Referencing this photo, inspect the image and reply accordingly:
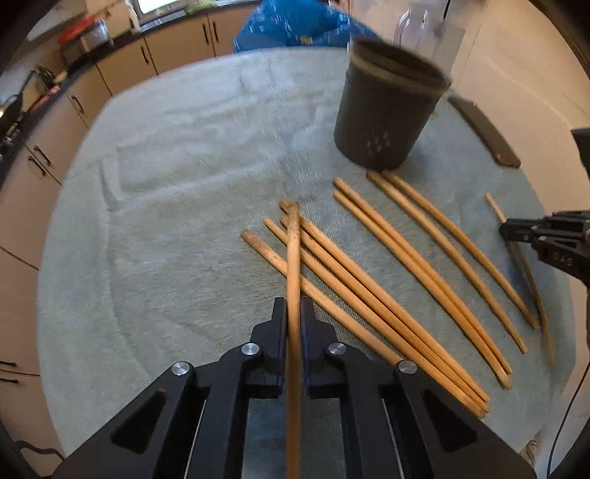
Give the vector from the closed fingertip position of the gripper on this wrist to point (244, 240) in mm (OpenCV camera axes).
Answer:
(-34, -39, 26)

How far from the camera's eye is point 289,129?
0.674 ft

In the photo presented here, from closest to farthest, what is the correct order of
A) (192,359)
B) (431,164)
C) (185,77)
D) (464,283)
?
(192,359), (464,283), (431,164), (185,77)

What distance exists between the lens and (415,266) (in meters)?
0.146

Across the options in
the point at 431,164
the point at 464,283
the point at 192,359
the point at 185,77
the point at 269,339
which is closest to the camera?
the point at 269,339

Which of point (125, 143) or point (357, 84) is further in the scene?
point (125, 143)

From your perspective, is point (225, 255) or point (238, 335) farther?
point (225, 255)

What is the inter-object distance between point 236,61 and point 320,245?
1.206 feet

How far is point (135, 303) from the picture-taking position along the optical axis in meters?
0.135

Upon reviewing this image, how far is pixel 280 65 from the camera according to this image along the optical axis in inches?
10.91

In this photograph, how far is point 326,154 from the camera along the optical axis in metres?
0.192

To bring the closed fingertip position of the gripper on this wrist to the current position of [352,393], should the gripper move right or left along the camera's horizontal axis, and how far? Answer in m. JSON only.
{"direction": "right", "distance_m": 0.017}

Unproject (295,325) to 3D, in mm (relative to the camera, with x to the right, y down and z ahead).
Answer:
(1, 41, 112)

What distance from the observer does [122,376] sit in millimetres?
111

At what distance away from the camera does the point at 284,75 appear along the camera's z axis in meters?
0.260

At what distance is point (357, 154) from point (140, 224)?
0.196 metres

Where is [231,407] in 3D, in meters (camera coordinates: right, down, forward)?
(-0.016, 0.042, 0.046)

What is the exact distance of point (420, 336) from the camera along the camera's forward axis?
0.126 m

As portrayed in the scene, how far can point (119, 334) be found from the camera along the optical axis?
0.124m

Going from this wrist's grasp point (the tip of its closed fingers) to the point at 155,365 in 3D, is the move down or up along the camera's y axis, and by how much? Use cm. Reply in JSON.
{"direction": "down", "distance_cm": 4.7}

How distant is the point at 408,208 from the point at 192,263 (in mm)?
172

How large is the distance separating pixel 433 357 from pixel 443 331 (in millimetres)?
23

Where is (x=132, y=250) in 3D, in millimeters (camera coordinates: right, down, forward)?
(-131, 4, 151)

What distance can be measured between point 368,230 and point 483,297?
0.121 meters

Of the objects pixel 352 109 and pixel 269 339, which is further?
pixel 352 109

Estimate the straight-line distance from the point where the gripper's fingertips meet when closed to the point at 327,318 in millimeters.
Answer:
25

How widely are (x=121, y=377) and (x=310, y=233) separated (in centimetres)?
18.2
